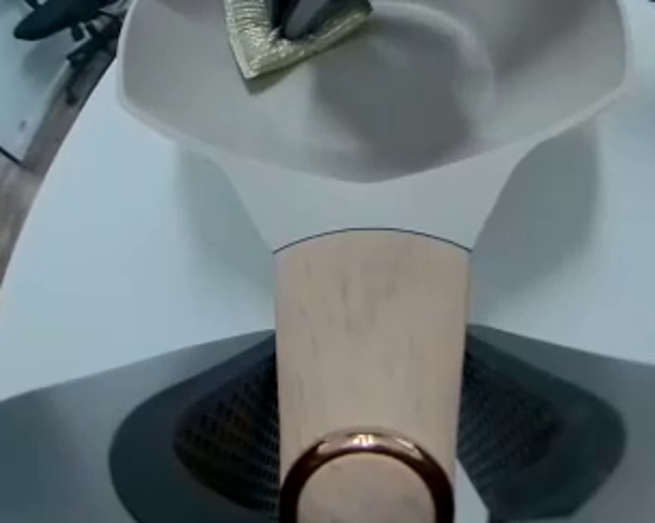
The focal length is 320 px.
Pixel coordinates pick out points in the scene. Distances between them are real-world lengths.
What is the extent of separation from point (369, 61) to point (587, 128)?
0.174 metres

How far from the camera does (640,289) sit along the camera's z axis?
0.489 feet

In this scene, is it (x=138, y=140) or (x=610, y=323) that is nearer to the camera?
(x=610, y=323)

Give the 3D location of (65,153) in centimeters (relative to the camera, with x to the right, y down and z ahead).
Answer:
(-24.4, -8.3, 24.8)

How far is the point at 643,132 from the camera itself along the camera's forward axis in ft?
0.544

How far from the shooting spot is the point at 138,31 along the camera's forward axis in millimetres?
153

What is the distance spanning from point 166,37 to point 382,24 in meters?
0.174

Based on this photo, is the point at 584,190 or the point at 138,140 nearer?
the point at 584,190

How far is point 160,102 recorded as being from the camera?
0.155m

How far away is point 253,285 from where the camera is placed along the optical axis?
194 mm

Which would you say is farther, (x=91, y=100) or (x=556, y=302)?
(x=91, y=100)

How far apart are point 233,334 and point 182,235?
0.074m

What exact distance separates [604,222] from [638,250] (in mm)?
29

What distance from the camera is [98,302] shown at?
0.685ft

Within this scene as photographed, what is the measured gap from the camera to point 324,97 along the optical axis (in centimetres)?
21.4

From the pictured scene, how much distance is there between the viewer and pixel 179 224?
212mm

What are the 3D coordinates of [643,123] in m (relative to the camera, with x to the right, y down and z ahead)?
(0.242, -0.089, 0.167)

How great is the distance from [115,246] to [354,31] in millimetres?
253

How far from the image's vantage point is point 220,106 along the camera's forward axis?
0.193 metres

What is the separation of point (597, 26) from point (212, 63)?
10.43 inches

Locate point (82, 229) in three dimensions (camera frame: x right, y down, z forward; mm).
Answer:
(-188, -15, 225)
